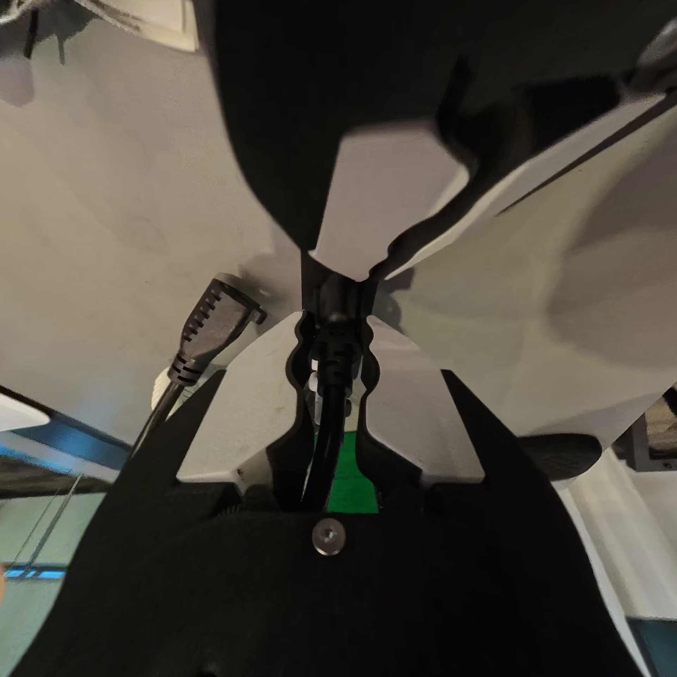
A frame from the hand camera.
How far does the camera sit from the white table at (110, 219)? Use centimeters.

roughly 14.3 cm

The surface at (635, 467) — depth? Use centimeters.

roughly 109.7 cm

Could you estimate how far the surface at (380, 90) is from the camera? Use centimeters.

roughly 3.1 cm

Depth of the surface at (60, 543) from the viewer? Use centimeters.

roughly 290.9 cm

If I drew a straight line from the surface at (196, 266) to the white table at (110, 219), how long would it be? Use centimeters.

roughly 4.3 cm

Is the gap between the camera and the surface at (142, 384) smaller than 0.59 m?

yep

